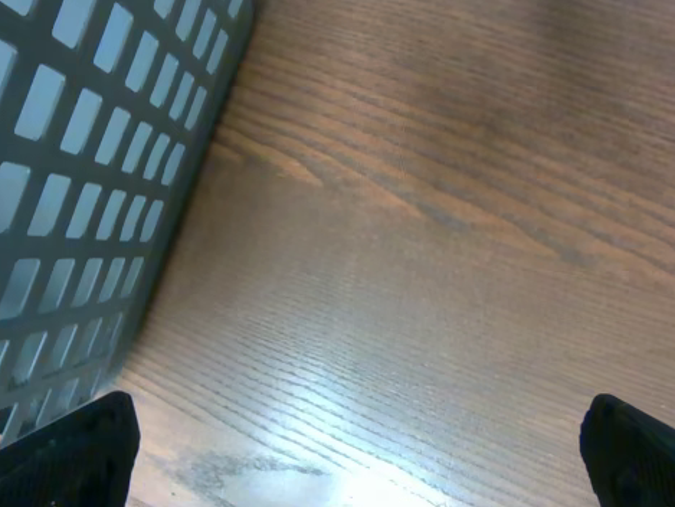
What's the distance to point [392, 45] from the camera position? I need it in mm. 320 millimetres
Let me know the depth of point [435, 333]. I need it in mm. 306 millimetres
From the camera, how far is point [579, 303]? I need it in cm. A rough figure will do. 29 centimetres
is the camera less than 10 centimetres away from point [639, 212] no
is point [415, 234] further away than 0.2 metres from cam yes
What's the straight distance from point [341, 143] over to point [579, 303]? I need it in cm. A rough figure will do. 19 centimetres
